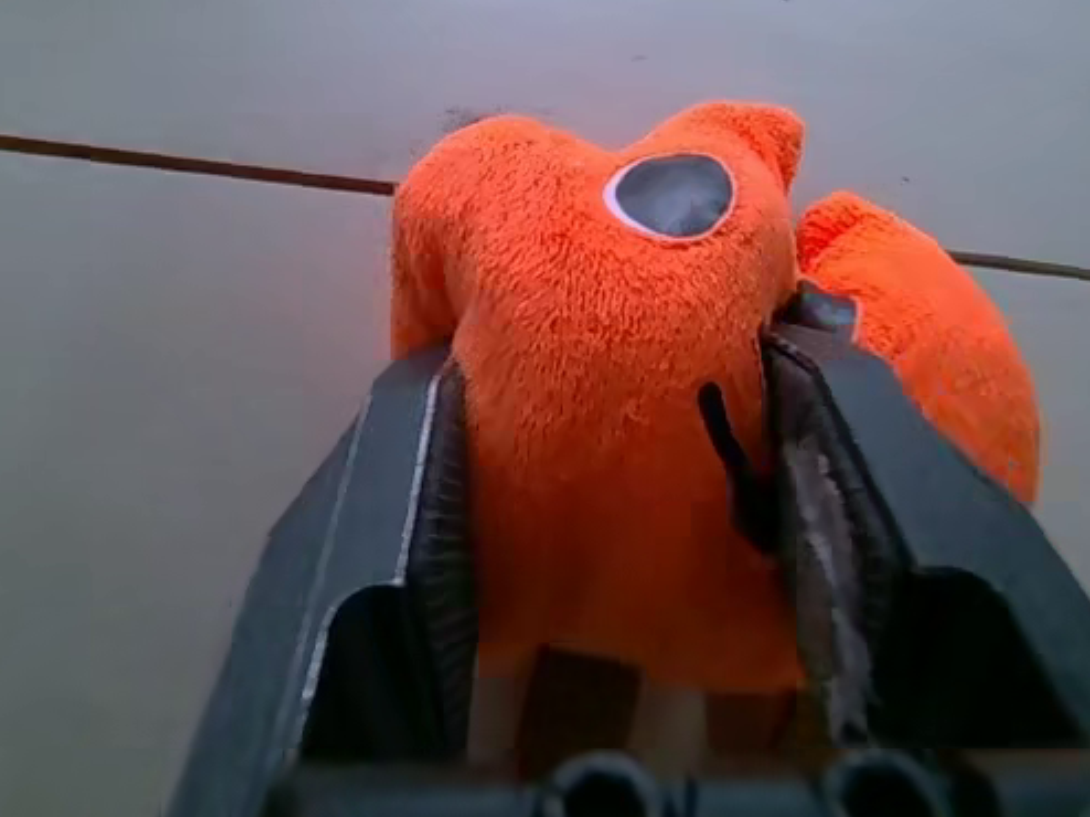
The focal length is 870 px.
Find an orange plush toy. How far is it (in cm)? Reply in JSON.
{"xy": [594, 283], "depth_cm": 8.5}
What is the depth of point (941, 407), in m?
0.094
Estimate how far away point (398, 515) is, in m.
0.067
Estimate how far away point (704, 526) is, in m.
0.082
